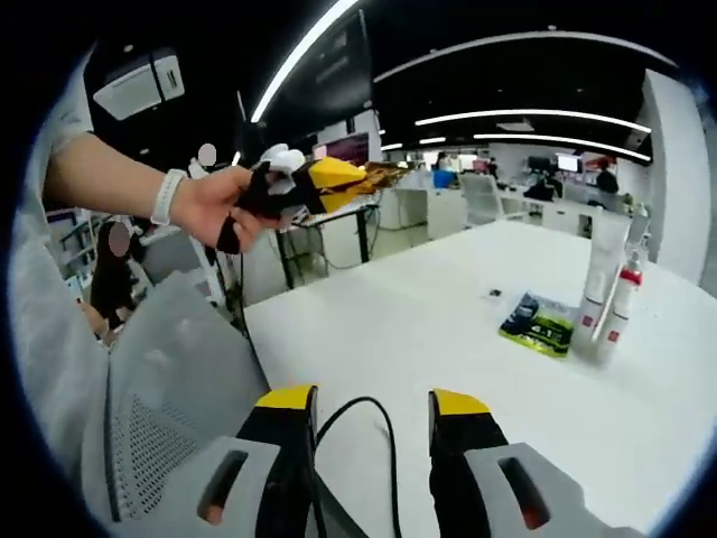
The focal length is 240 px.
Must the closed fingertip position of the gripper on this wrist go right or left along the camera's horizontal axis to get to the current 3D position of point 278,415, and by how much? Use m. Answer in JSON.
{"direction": "left", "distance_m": 0.048}

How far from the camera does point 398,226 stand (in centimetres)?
381.4

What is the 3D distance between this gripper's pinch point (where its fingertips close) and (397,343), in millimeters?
199

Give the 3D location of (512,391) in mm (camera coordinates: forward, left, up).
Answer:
(215, -157, -126)

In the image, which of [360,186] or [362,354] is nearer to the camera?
[360,186]

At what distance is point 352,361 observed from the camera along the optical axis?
297 millimetres

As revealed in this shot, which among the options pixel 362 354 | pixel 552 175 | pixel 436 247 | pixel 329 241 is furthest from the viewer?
pixel 552 175

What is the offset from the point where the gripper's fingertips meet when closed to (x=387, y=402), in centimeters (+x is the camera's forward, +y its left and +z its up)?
(10.5, -0.3, -7.7)

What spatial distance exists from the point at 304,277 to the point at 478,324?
2.113 m

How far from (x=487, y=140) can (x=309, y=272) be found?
546.7cm

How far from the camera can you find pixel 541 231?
816 millimetres

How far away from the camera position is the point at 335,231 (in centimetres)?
200.9

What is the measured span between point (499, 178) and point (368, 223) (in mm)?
3646

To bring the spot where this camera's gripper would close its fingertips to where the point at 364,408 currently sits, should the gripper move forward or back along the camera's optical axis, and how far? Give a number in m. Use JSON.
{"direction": "forward", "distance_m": 0.100}

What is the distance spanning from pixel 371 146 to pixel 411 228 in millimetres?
3311

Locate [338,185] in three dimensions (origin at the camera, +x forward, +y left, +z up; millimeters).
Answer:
(192, 30, 82)

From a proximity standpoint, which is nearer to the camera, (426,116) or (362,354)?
(362,354)

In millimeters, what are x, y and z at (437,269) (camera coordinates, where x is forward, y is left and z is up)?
(540, -148, 26)

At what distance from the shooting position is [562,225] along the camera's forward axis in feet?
5.370

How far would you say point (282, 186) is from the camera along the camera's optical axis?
8.10 inches

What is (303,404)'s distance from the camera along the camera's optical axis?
3.34 inches

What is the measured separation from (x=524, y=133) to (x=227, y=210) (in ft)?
21.249

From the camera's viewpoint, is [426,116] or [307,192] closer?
[307,192]

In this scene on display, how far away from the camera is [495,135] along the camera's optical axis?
4508 mm

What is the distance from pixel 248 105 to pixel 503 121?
5.371m

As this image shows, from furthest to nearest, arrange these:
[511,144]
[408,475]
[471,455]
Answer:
1. [511,144]
2. [408,475]
3. [471,455]

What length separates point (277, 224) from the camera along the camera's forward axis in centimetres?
24.1
